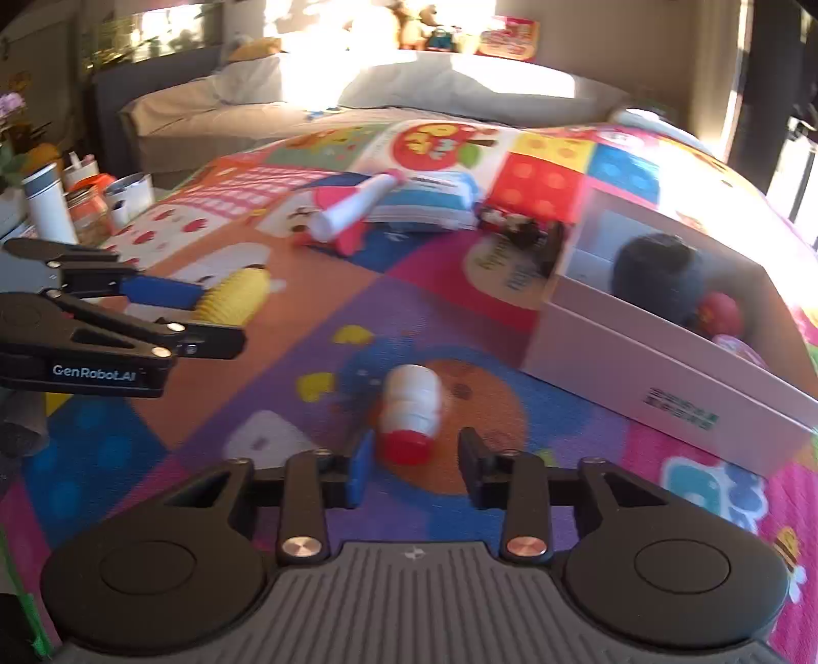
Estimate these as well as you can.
What would you say the width of the small white bottle at (x=413, y=411) is, in mm?
Answer:
28 mm
longest dimension the small white bottle at (x=413, y=411)
Give it in mm.
Answer:
48 mm
What's the distance to the small white bottle at (x=413, y=411) from the camera position, in mm?
Answer:
164 mm
